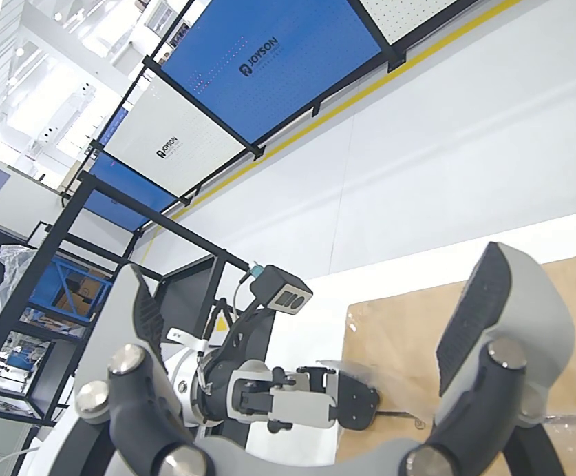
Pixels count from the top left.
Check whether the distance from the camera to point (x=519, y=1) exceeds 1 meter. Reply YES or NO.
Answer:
YES
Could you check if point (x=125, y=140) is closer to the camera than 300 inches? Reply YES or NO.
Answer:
YES
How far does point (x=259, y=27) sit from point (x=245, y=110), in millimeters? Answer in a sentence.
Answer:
The Euclidean distance from point (x=245, y=110) to point (x=259, y=27) measures 653 millimeters.
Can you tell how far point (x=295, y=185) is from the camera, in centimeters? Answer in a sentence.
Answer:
Measured from the camera, point (x=295, y=185) is 233.6 centimeters away.
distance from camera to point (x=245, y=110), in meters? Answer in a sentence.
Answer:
Point (x=245, y=110) lies at roughly 2.614 meters from the camera.
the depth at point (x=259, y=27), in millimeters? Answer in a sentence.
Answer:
The range from the camera to point (x=259, y=27) is 2093 millimeters.
